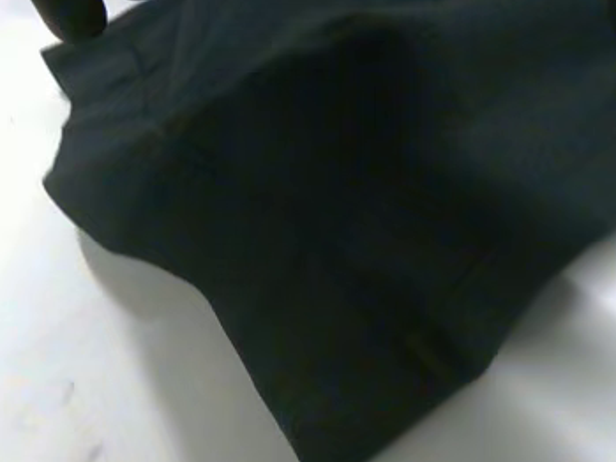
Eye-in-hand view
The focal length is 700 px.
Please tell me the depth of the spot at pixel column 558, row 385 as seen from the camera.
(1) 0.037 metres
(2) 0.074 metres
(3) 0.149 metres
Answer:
3
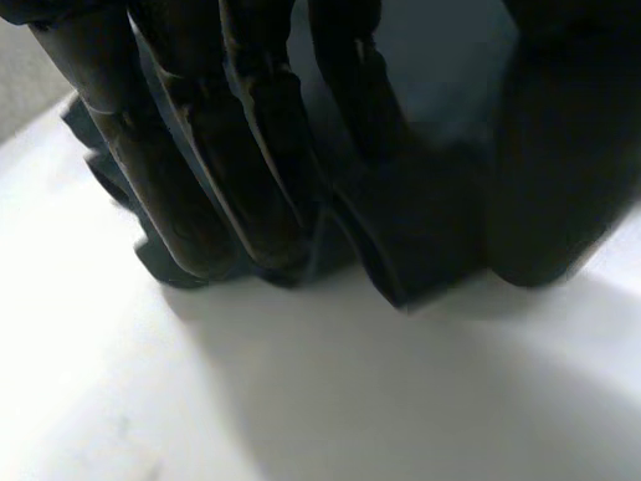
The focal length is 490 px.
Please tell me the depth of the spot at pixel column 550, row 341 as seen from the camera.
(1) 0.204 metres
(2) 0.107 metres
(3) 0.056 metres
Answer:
2
